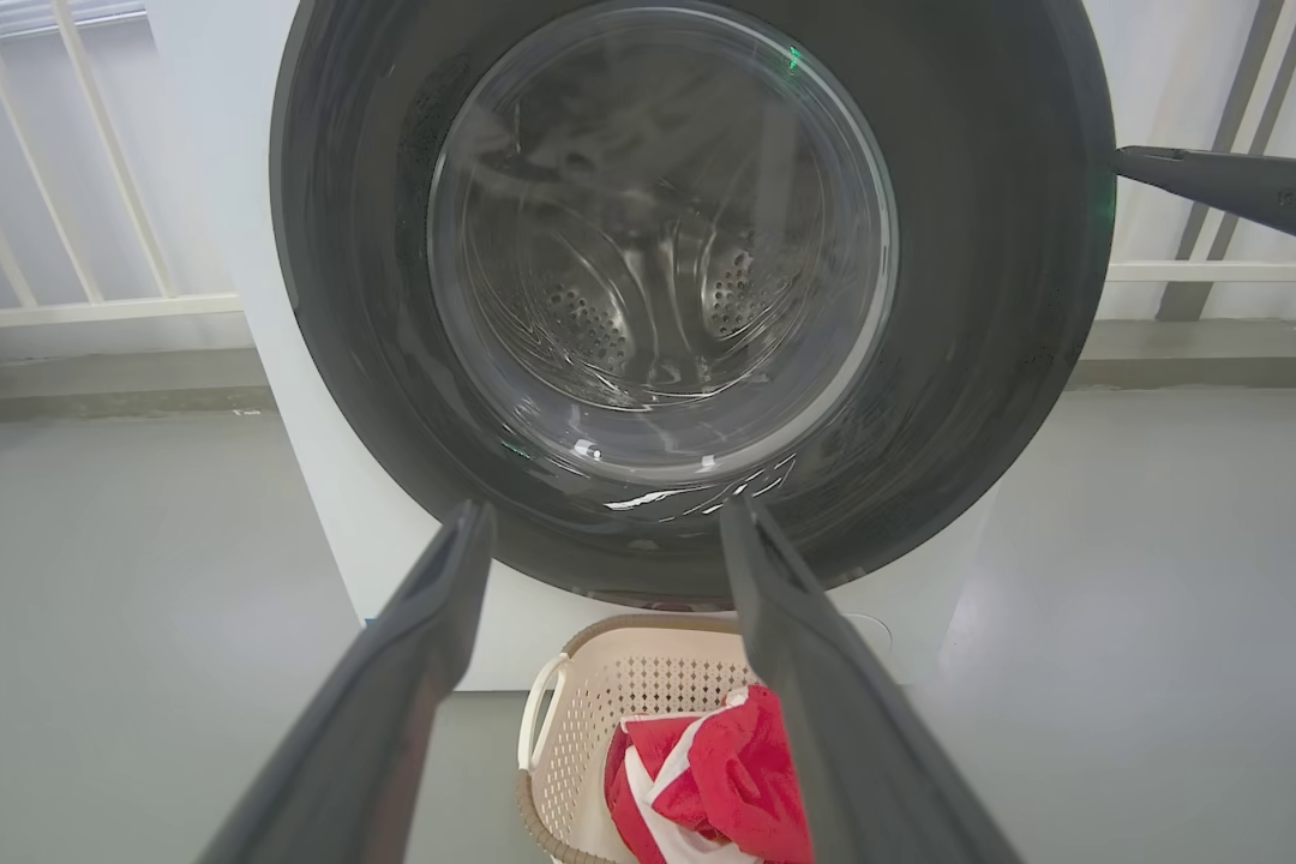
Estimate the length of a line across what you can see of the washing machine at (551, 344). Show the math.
Actual span ~ 53.7 cm
Endpoints: (257, 344), (1081, 344)
Span in the image = 1081 - 257 = 824 px
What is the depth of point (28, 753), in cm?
59.8
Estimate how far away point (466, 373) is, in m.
0.46
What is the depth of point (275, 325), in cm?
42.8
